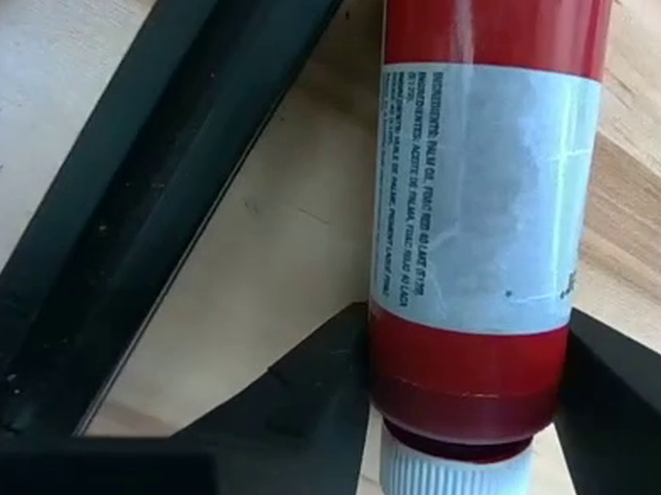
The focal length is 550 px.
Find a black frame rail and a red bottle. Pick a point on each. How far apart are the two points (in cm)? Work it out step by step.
Black frame rail: at (121, 207), depth ≈ 8.9 cm
Red bottle: at (489, 171), depth ≈ 7.1 cm
Offset across the image ≈ 5.8 cm
Depth offset = 8.9 - 7.1 = 1.8 cm
Total distance = sqrt(offset across the image^2 + depth offset^2) = sqrt(5.8^2 + 1.8^2) = 6.1 cm
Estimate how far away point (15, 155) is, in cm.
8.8
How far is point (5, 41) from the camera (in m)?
0.08
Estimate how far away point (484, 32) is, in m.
0.07
